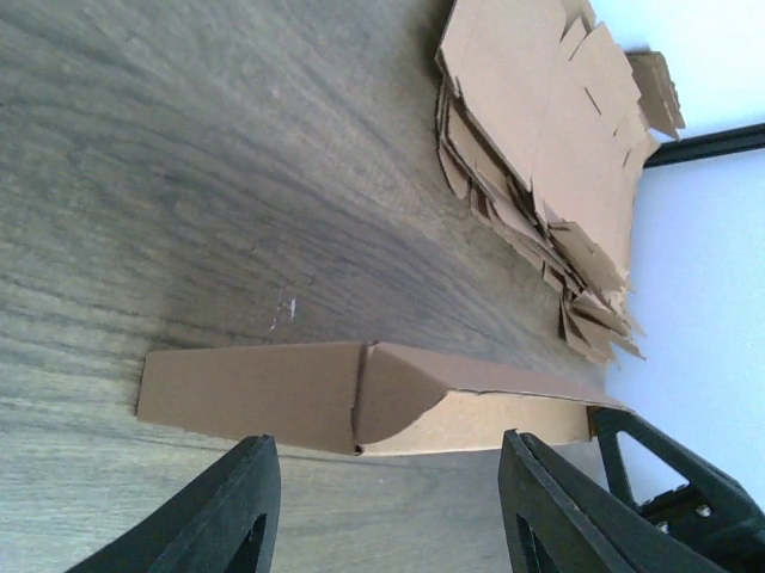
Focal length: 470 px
Input: Relative to the gripper, how far over to the left or right is the box at pixel 380,399?
Output: Looks like 0.002m left.
Input: What distance along the pointing axis separates the jaws from the box at pixel 380,399?
Output: That'd be 0.026m.
